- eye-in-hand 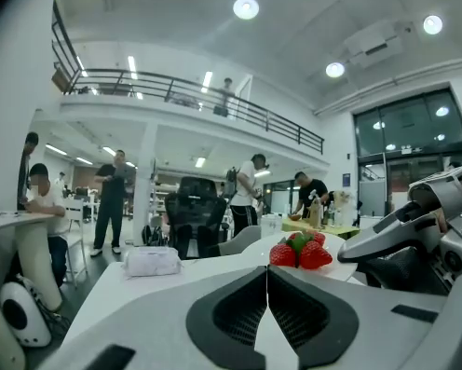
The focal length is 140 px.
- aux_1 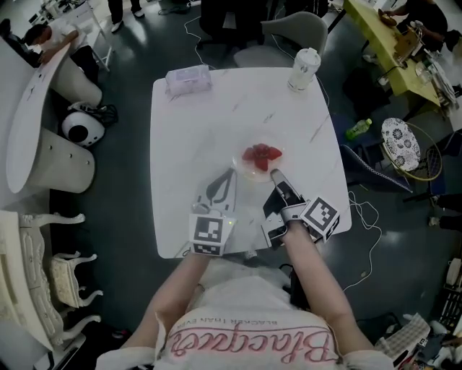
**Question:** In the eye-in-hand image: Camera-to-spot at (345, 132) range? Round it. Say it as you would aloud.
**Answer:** Three hundred eighty-eight centimetres.

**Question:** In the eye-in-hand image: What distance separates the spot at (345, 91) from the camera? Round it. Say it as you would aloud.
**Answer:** Three hundred sixty-three centimetres.

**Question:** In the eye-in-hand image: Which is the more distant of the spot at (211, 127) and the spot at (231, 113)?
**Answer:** The spot at (231, 113).

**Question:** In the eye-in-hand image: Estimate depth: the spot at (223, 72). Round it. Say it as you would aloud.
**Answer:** Four hundred fifty-two centimetres.

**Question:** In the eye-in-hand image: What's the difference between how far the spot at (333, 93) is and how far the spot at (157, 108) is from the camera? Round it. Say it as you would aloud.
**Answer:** One hundred fifty centimetres.

